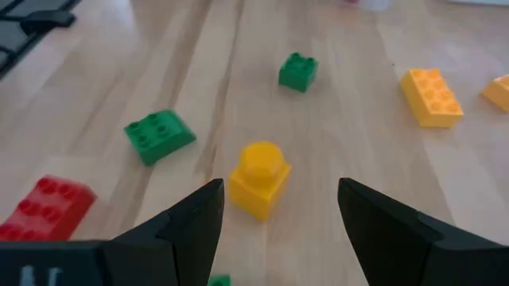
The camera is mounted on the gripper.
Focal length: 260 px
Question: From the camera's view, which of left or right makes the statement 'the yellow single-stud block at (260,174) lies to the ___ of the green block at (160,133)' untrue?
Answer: Left

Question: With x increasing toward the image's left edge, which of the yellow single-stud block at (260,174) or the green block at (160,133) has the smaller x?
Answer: The yellow single-stud block

